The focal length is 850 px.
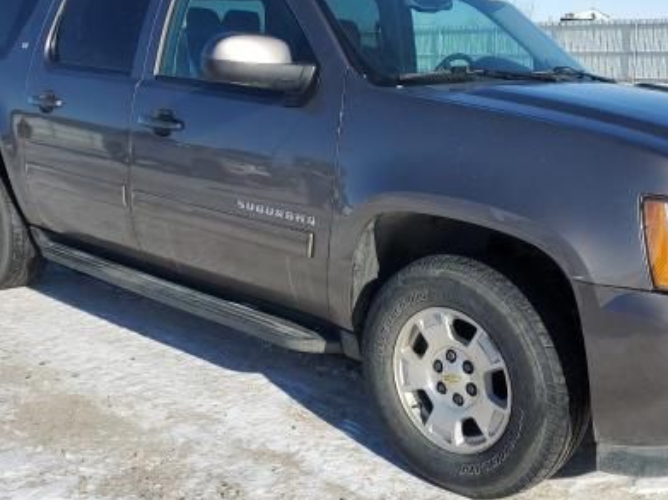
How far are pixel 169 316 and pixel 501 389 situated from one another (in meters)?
2.59

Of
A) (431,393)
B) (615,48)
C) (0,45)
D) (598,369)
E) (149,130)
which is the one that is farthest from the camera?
(615,48)

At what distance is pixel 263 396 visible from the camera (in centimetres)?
389

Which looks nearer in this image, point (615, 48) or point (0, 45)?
point (0, 45)

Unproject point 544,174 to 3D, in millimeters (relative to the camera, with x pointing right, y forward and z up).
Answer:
(651, 2606, 233)

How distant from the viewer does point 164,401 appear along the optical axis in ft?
12.6

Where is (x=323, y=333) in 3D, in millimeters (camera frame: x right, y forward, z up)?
(-40, 3420, -334)

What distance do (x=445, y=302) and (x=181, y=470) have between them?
119cm

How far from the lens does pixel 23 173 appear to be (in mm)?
4868

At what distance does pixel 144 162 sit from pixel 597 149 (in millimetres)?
2175

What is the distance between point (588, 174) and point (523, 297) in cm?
46

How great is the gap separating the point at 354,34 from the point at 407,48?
285 mm

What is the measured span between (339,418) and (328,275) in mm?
732

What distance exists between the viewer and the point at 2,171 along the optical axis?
5.32m

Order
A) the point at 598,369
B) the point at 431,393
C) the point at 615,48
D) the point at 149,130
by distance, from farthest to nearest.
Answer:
the point at 615,48
the point at 149,130
the point at 431,393
the point at 598,369

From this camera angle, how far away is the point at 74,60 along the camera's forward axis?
14.7ft

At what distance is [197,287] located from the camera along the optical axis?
4.00m

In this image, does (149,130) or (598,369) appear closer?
(598,369)

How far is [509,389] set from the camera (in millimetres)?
2763

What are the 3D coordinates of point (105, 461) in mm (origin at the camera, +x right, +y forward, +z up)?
(-864, 3301, -801)

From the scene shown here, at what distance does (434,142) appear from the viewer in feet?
9.46

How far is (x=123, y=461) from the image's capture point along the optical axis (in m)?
3.30

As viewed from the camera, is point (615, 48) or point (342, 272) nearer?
point (342, 272)
